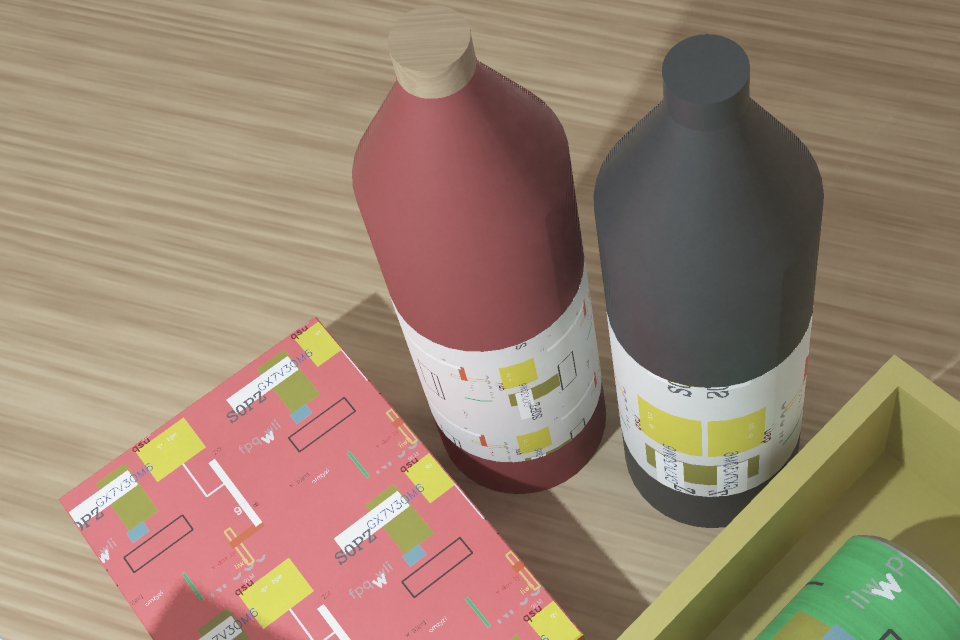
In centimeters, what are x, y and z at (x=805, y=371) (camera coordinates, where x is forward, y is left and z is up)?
(71.1, -14.5, -2.3)

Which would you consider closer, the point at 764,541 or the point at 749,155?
the point at 749,155

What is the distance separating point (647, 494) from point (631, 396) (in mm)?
104

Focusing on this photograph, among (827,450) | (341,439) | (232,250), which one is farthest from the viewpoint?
(232,250)

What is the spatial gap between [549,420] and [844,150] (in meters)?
0.263

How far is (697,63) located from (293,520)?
32.5 centimetres

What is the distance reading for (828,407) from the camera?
2.686 ft

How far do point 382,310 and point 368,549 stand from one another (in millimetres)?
174

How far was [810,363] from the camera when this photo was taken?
32.76 inches

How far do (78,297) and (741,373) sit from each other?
0.427 metres

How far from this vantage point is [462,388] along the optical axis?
71.9 centimetres

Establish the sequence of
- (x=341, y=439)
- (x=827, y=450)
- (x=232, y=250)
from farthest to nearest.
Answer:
(x=232, y=250)
(x=341, y=439)
(x=827, y=450)

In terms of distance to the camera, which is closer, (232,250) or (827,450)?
(827,450)

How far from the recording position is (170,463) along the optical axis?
785 mm

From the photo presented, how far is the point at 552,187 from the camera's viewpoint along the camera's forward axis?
621 millimetres

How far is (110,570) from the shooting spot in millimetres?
761

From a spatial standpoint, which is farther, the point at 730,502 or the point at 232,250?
the point at 232,250

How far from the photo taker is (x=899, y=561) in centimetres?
69.6

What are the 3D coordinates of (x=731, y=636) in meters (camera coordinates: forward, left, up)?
(0.764, -0.120, -0.151)

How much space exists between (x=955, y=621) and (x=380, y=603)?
255 millimetres

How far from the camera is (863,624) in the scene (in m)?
0.683

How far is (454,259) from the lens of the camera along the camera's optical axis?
0.618m

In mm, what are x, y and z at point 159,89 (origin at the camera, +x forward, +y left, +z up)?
(981, 197, 142)
